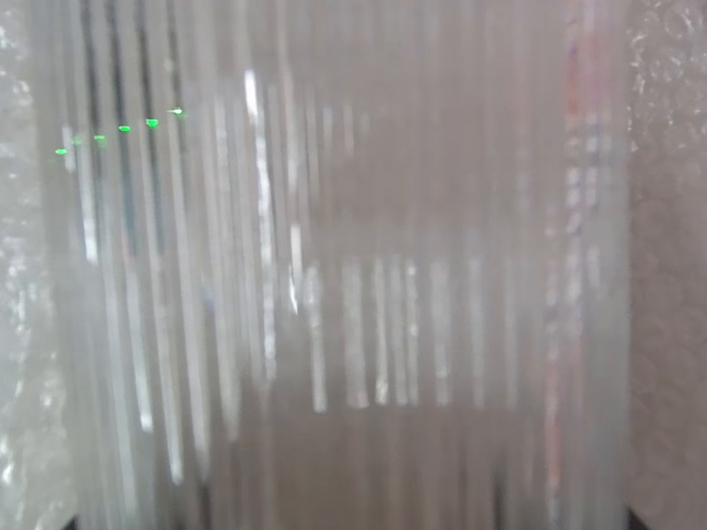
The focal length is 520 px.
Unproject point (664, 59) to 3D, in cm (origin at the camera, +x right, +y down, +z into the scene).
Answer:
(9.9, -6.2, 16.3)

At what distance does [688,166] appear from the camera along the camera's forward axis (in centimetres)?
16.5

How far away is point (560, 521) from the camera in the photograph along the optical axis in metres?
0.078

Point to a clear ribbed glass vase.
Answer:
[320, 210]

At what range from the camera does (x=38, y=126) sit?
0.346 ft

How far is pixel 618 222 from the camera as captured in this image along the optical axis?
0.157 metres

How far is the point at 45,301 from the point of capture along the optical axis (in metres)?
0.108

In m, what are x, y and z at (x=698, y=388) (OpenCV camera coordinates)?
(0.105, 0.034, 0.165)

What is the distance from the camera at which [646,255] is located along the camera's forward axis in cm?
15.9

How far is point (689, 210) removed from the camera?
0.542 feet

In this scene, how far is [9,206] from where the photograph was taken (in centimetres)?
10.6
